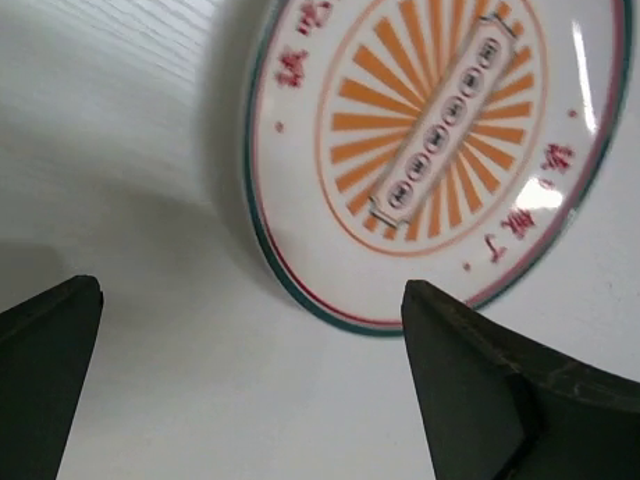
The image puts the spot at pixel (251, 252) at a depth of 19.8cm.
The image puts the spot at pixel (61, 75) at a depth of 14.3cm.
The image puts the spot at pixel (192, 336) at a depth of 19.8cm.
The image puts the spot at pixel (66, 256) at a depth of 16.2cm.
